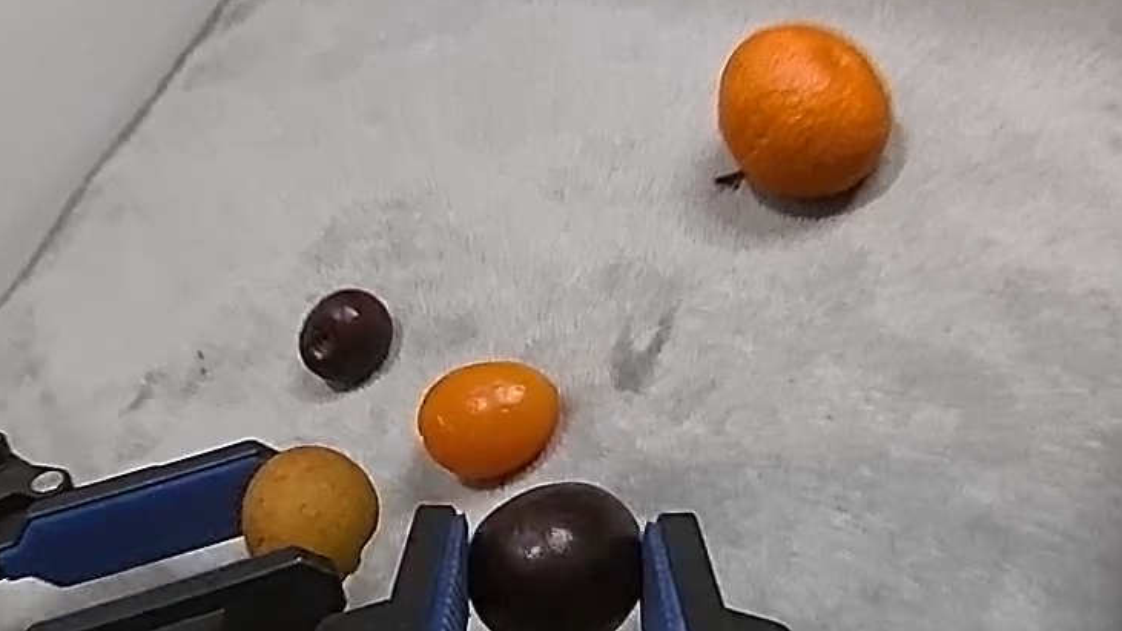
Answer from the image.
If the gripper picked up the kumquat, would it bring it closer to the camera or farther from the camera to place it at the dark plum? closer
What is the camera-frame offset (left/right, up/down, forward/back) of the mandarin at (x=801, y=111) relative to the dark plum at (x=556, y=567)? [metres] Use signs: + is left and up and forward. [-0.049, 0.072, 0.058]
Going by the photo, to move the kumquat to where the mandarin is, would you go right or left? right
